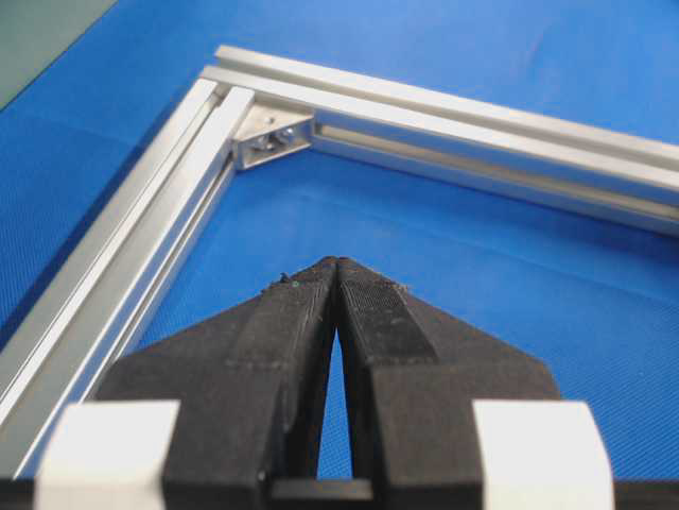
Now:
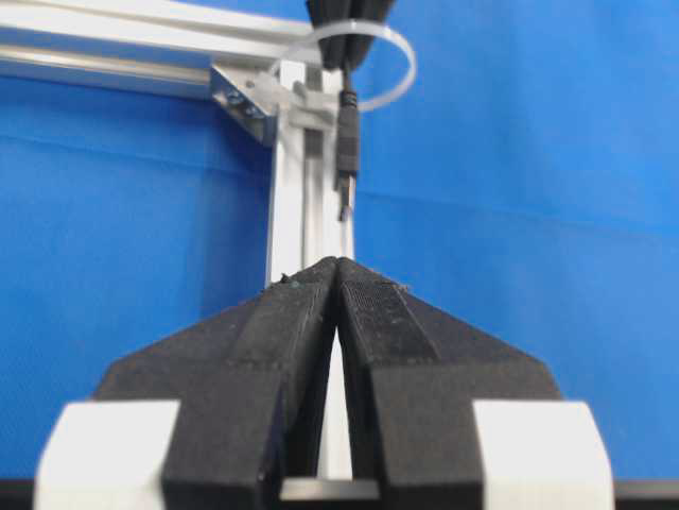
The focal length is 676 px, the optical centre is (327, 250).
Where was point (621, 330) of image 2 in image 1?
out of view
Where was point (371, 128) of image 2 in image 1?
out of view
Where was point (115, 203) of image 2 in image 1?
[606, 334]
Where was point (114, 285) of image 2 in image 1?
[618, 422]
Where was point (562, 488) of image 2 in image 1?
on the gripper
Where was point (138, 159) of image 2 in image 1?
[621, 291]
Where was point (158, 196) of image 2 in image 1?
[647, 333]
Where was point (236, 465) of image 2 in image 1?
on the gripper
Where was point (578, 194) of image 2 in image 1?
out of view
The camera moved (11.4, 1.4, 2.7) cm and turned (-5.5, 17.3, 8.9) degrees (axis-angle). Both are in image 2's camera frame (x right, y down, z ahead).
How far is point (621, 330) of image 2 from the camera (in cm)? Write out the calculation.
Match in image 1: out of view, so can't triangulate
Depth ≈ 27.8 cm
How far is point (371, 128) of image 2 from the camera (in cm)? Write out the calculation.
Match in image 1: out of view, so can't triangulate
Depth ≈ 32.2 cm
